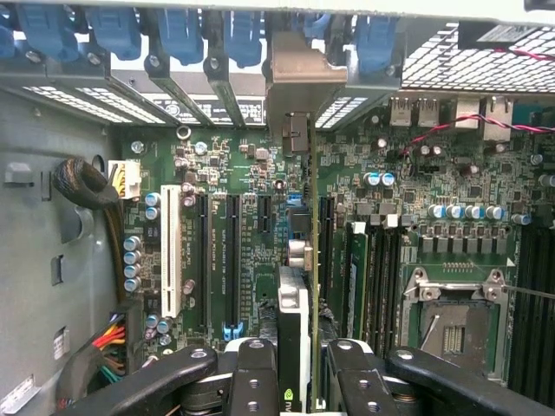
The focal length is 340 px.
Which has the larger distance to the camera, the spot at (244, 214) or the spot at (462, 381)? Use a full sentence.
Depth comparison of the spot at (244, 214) and the spot at (462, 381): the farther is the spot at (244, 214).
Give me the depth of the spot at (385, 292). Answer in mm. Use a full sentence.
Looking through the camera, the spot at (385, 292) is about 235 mm away.
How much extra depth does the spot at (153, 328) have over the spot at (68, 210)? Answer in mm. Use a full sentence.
The spot at (153, 328) is more remote from the camera than the spot at (68, 210) by 50 mm.
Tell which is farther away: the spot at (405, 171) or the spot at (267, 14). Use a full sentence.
In this photo, of the spot at (405, 171) and the spot at (267, 14), the more distant one is the spot at (405, 171).
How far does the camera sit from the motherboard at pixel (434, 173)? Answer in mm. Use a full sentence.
The motherboard at pixel (434, 173) has a depth from the camera of 230 mm.
